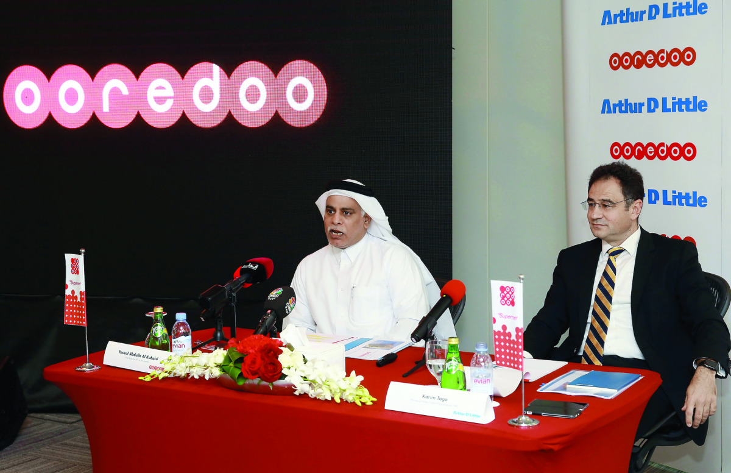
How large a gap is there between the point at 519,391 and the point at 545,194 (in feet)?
8.39

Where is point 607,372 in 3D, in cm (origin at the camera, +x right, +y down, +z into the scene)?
(77, 43, 217)

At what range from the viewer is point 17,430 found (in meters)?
4.12

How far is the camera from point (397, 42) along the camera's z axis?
163 inches

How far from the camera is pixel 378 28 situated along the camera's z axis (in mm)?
4164

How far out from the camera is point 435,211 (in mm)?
4117

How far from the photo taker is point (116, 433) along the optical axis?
2324 mm

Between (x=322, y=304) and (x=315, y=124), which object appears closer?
(x=322, y=304)

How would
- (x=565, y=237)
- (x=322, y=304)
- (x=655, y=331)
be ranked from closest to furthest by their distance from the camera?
(x=655, y=331), (x=322, y=304), (x=565, y=237)

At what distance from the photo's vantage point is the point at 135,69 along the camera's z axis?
14.9 feet

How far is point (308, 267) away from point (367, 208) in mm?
467

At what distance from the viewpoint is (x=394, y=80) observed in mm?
4148

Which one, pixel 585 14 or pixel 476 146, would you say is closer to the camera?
pixel 585 14

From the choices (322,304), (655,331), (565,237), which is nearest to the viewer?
(655,331)

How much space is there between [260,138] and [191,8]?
98 centimetres

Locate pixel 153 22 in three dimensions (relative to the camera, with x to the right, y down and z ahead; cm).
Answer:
(-141, -142, 452)

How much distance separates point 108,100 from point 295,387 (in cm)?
330

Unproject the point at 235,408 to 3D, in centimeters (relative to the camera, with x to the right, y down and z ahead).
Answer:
(-39, 51, 203)

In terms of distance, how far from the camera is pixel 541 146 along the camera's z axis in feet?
14.2

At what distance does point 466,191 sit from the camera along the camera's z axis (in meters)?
4.53

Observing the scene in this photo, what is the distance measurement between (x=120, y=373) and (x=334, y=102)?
2.42 metres

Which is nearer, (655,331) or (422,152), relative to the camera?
(655,331)

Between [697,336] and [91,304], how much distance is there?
3.76 meters
